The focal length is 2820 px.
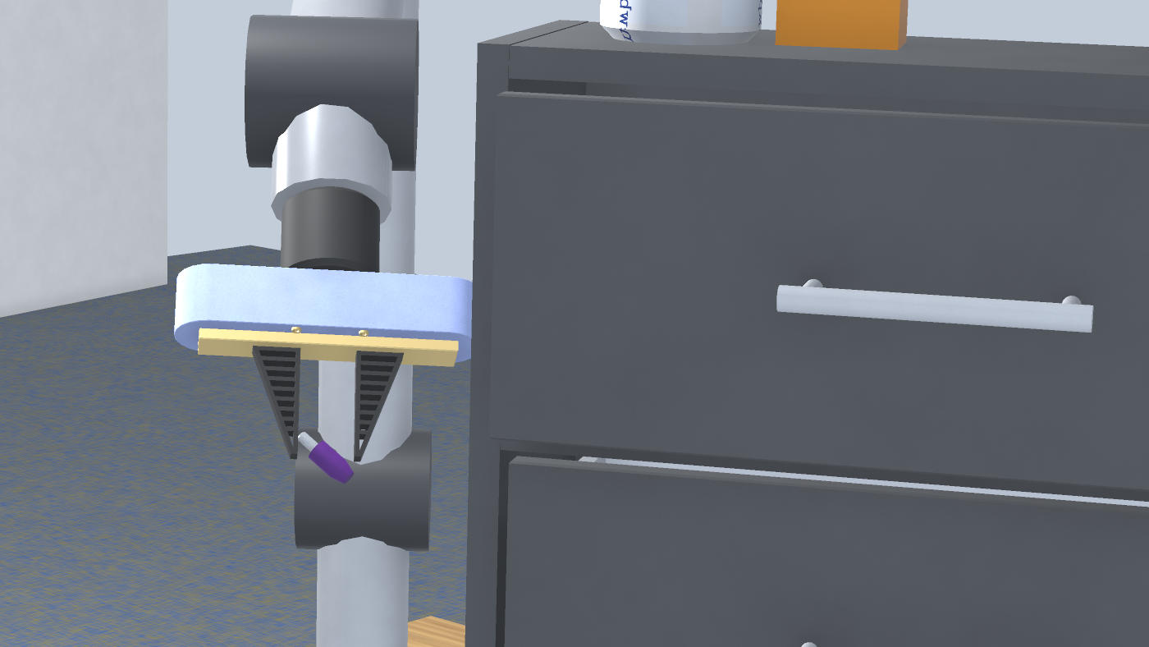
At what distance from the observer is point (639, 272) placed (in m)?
1.200

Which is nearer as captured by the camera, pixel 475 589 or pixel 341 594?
pixel 475 589

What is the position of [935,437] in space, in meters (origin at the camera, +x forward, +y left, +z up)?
(1.183, -0.152, -0.048)

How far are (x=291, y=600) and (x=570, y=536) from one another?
320.0 centimetres

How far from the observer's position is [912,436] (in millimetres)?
1185

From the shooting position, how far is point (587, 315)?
1.209 m

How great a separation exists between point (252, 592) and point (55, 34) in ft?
8.773

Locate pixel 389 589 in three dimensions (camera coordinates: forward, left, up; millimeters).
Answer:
(1874, 123, -177)

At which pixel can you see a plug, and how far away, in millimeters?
[327,459], 1400 millimeters

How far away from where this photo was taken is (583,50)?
1238 millimetres

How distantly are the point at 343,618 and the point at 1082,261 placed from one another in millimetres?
833

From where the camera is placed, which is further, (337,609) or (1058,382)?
(337,609)

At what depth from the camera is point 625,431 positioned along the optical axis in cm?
121.4

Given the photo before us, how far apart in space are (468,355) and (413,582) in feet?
10.234

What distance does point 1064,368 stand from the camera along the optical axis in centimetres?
116.5

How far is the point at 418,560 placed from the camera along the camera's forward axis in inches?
183.90

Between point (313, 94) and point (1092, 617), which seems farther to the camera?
point (313, 94)

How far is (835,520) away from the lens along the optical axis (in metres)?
1.236
